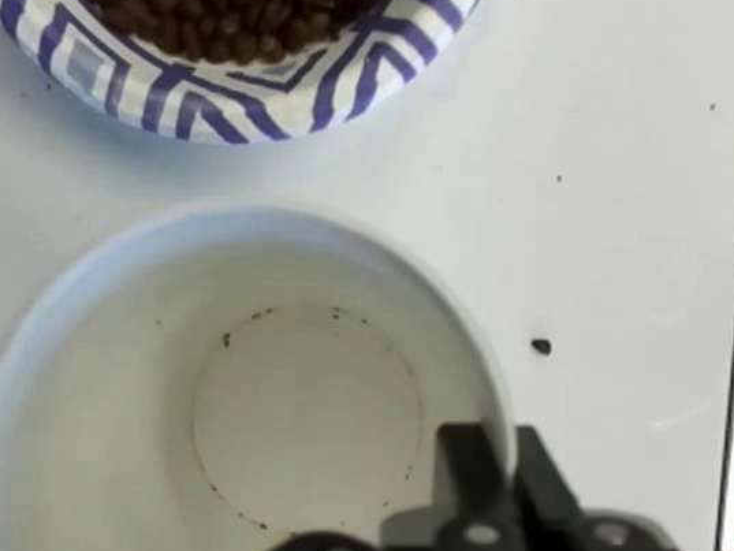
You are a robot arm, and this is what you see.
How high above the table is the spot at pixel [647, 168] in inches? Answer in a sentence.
Relative to the table, the height of the spot at pixel [647, 168] is 0.0 inches.
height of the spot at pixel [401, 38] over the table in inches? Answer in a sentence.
Measured up from the table, the spot at pixel [401, 38] is at 1.5 inches.
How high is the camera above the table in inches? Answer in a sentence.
The camera is 12.2 inches above the table.
